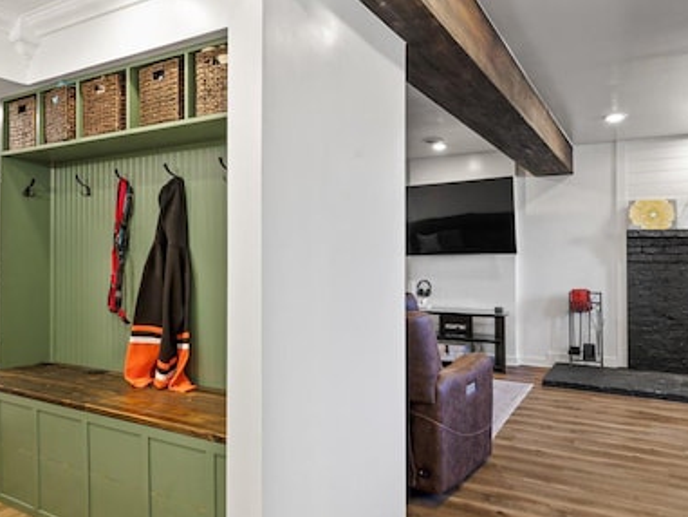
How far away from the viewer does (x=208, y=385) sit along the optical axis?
8.61 ft

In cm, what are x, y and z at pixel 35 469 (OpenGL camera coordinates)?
(-155, -105, -265)

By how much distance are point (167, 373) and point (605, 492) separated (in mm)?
2516

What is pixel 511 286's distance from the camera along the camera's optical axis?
21.0ft

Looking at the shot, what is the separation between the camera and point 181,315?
2588 millimetres

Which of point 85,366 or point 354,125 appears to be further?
point 85,366

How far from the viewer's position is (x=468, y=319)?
6396 mm

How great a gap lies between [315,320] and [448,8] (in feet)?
4.69

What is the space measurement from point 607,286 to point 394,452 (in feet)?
15.5

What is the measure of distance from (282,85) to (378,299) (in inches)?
38.5

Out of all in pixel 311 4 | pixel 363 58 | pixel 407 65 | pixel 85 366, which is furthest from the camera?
pixel 85 366

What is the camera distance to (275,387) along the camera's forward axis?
1550 millimetres

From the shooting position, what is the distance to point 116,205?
2945 mm

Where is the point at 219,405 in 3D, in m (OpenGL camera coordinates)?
(-0.56, -0.66, -2.33)

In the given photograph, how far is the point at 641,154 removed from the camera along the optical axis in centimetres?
579

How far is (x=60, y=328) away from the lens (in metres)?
3.26

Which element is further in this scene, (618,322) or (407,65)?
(618,322)

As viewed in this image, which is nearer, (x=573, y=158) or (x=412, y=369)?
(x=412, y=369)

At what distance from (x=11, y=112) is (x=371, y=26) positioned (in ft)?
7.73

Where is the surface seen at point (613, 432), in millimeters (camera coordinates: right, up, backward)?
(2054, -1323, -3941)

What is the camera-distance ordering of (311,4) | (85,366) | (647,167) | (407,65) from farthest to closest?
(647,167), (85,366), (407,65), (311,4)

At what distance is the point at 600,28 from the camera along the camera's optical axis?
279 centimetres

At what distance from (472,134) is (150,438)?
170 inches
